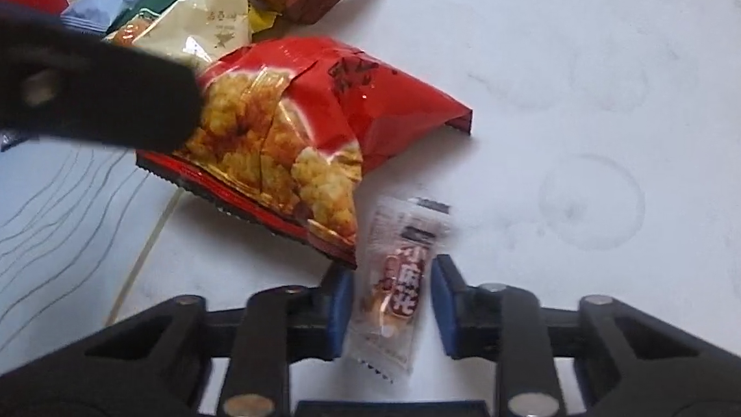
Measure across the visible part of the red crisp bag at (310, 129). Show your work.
Physical size ≈ 6.6 cm
Edges: (262, 222), (353, 47)
Apparent size = √((353 − 262)² + (222 − 47)²) = 197 px
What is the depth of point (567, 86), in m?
0.222
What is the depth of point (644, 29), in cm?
24.4
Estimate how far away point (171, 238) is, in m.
0.189
